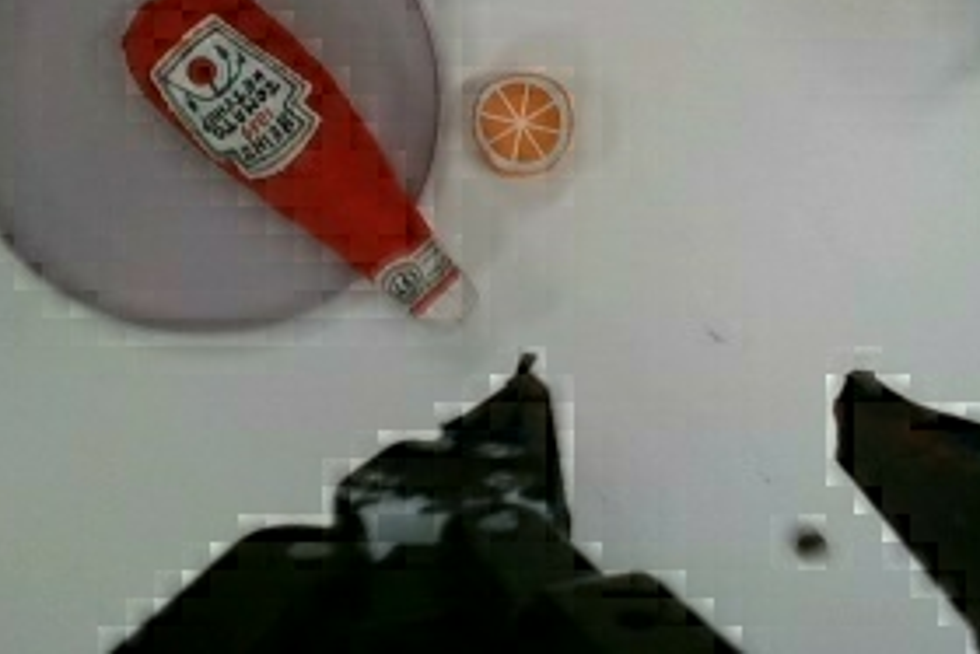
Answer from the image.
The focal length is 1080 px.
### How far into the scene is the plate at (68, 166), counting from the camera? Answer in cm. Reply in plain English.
The depth is 54.8 cm.

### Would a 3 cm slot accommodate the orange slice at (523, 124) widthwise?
no

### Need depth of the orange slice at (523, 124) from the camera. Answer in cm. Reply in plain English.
About 54.8 cm.

